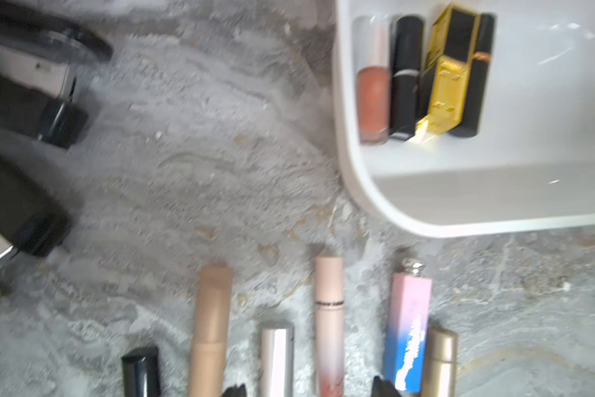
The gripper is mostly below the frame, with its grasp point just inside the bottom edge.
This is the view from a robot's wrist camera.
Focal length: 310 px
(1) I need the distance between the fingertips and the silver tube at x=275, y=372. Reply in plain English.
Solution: Measured at the fingertips, my distance to the silver tube at x=275, y=372 is 9.5 cm.
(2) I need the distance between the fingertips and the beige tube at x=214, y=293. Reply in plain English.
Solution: Measured at the fingertips, my distance to the beige tube at x=214, y=293 is 10.5 cm.
